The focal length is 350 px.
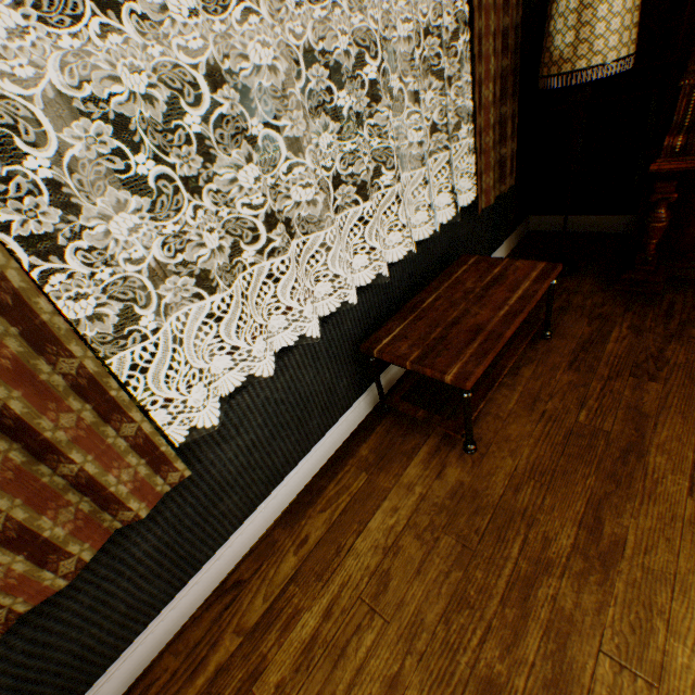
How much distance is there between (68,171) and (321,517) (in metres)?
1.74

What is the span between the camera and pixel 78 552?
107 centimetres

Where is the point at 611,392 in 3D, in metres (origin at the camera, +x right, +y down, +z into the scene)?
(1.49, 0.25, 1.96)

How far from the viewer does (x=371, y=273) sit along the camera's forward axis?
6.95ft

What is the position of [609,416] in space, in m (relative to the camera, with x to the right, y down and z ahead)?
(1.39, 0.37, 1.85)

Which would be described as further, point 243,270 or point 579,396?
point 243,270

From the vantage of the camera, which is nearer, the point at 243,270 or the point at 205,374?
the point at 205,374

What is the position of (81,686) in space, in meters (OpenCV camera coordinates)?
(-0.98, 1.26, 1.29)

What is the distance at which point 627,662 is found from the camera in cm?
114

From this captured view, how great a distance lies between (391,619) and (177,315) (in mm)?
1460

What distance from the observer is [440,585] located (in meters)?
1.44

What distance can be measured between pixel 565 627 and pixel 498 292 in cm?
153

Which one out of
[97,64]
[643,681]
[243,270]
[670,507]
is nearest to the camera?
[97,64]

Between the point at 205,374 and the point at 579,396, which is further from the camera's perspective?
the point at 579,396

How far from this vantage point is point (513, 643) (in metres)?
1.25

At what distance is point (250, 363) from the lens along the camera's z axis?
162 centimetres

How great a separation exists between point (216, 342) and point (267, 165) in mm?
15065

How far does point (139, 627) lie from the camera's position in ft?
4.61

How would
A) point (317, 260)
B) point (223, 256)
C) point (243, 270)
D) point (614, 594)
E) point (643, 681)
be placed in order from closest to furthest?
point (643, 681) < point (614, 594) < point (317, 260) < point (243, 270) < point (223, 256)

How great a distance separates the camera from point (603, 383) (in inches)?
79.4

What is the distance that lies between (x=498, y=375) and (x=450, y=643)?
133cm

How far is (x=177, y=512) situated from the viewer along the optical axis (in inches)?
55.5

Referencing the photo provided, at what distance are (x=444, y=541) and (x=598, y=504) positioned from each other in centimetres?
69
